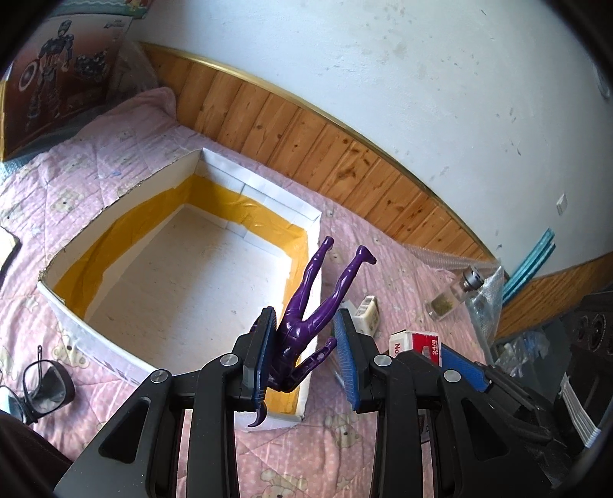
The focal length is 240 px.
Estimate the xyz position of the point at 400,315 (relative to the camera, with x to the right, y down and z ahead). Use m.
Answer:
(0.231, 0.144, 0.514)

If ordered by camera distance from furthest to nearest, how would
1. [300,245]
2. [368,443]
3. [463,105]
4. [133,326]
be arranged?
[463,105]
[300,245]
[368,443]
[133,326]

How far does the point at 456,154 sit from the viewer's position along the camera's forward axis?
591 mm

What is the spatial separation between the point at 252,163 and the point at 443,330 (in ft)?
2.42

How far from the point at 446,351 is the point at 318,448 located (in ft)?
0.70

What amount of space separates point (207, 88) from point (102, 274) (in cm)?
61.2

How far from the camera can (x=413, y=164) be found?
64.1 centimetres

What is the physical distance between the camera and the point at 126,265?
0.25 m

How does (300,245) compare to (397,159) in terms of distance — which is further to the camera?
(397,159)

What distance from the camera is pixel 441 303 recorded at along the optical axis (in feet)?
1.92

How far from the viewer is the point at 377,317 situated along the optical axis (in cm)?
40.1

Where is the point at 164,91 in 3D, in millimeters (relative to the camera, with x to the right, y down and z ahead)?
(-413, -487, 490)

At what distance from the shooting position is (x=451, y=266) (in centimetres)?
84.7

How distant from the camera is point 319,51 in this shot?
458mm

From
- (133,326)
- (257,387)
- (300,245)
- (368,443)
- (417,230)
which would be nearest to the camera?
(257,387)

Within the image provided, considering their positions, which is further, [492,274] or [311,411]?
[492,274]

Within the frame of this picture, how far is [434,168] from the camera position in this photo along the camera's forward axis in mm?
637

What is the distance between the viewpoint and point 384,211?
0.75 meters

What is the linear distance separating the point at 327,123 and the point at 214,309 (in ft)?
1.84

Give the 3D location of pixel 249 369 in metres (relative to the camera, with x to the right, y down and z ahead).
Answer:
(-0.019, 0.040, 0.074)

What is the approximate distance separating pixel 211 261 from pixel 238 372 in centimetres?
29.1

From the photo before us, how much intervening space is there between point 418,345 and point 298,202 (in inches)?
11.24

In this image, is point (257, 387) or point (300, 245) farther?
point (300, 245)
